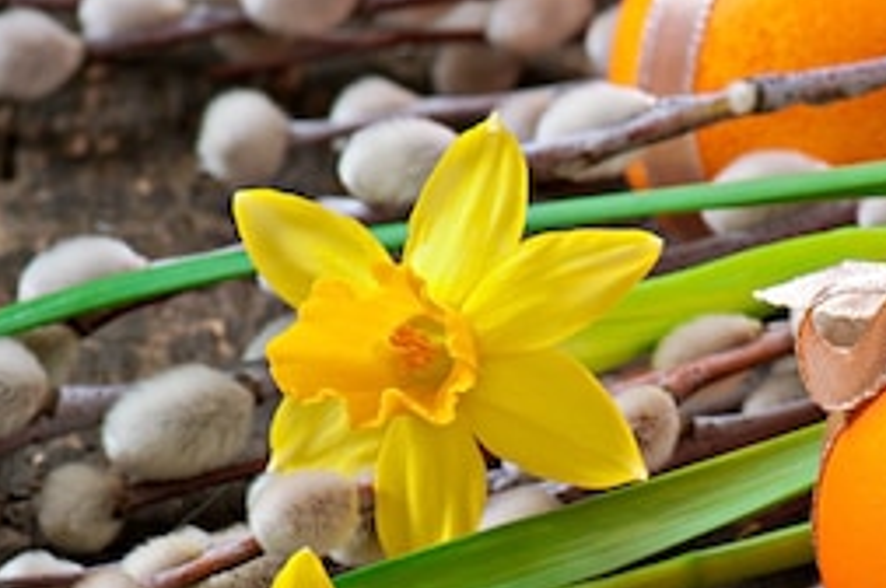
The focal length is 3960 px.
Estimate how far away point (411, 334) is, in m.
0.317
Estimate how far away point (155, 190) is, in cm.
39.8
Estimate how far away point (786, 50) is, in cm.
35.1
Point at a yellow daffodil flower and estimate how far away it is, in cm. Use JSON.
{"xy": [443, 341], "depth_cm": 31.9}
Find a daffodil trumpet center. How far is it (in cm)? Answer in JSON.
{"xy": [376, 351], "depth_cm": 31.7}
